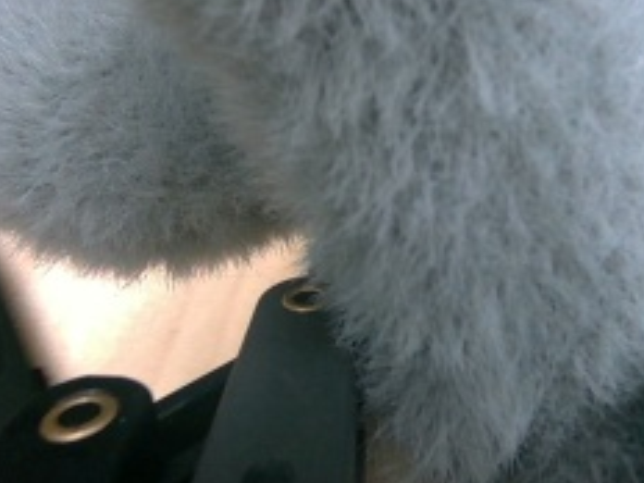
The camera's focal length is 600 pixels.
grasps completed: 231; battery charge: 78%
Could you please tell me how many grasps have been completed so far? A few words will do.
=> 231 grasps completed
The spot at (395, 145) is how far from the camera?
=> Approximately 62 millimetres.
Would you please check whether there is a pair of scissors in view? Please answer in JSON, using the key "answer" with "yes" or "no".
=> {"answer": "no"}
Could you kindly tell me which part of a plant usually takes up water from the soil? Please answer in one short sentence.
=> A plant usually takes up water through its roots.
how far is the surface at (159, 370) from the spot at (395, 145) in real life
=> Approximately 194 millimetres.
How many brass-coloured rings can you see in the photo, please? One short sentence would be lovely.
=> There are two brass-coloured rings in view.
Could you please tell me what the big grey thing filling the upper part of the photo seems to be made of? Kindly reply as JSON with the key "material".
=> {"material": "fluffy plush or faux fur"}
